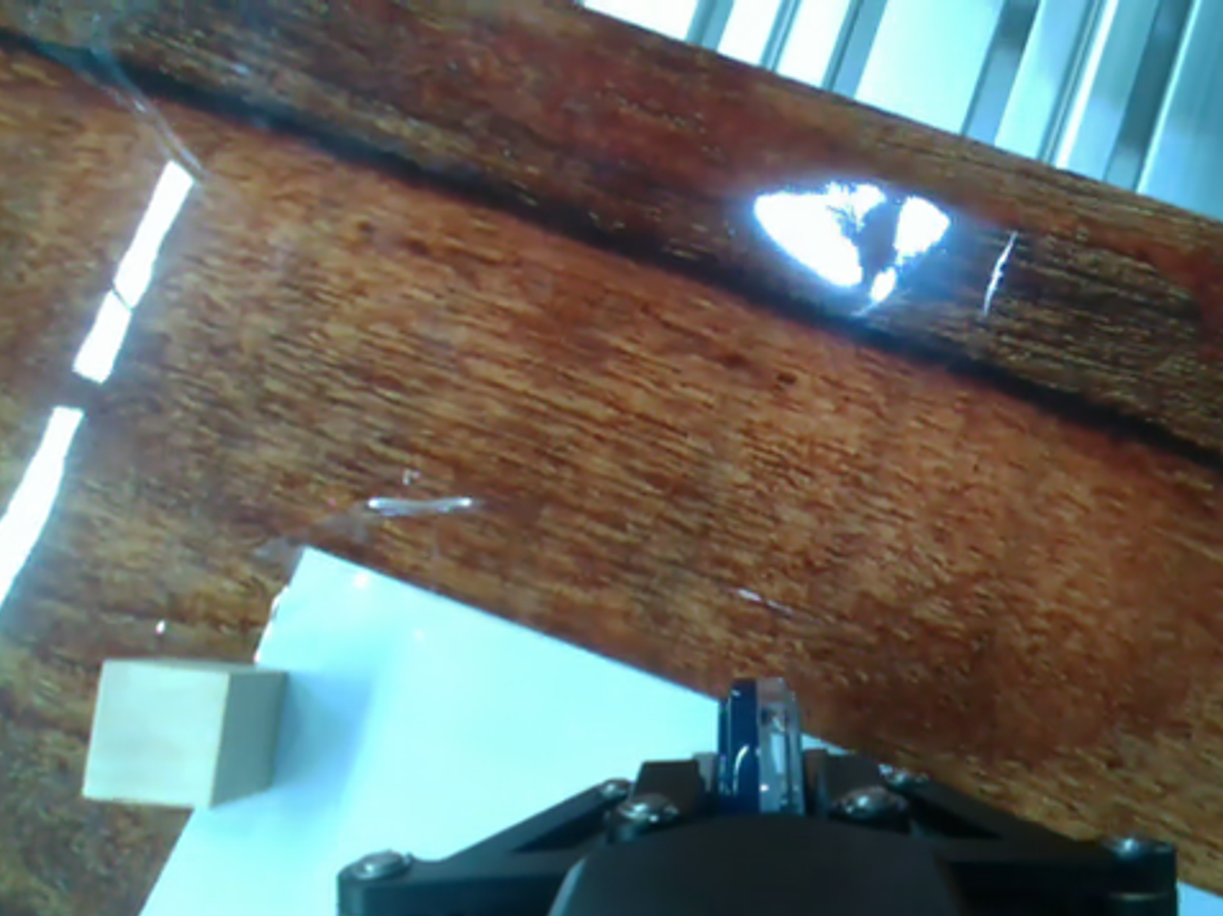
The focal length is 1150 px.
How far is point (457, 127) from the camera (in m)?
0.313
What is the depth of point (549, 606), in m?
0.291
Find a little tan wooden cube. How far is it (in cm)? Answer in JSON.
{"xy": [185, 727], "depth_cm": 25.8}
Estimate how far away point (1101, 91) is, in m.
0.314
